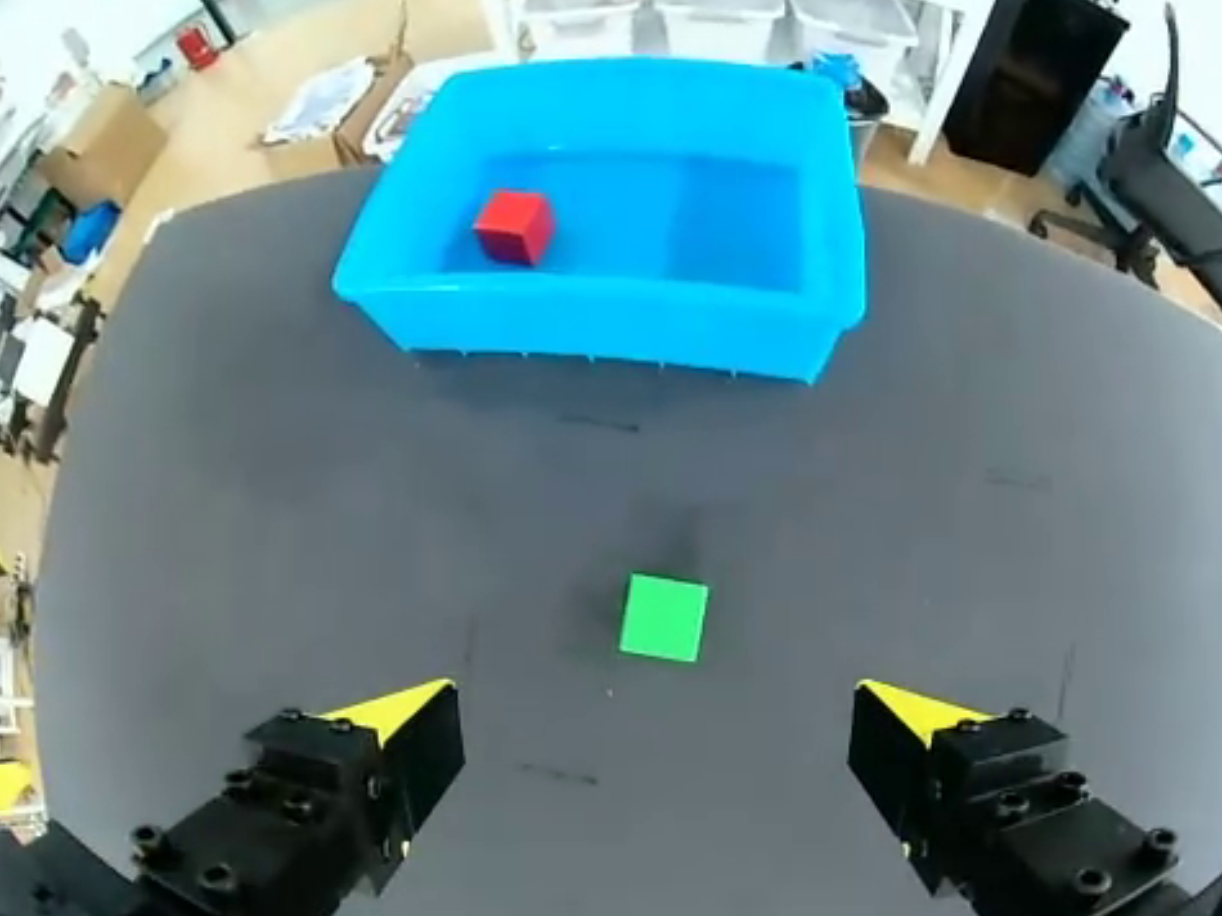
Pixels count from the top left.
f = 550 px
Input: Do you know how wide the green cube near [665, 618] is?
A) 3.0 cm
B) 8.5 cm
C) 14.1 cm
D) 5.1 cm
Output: A
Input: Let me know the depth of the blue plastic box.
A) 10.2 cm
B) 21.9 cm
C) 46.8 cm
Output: B
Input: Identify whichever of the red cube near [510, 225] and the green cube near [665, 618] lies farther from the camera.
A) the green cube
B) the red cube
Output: B
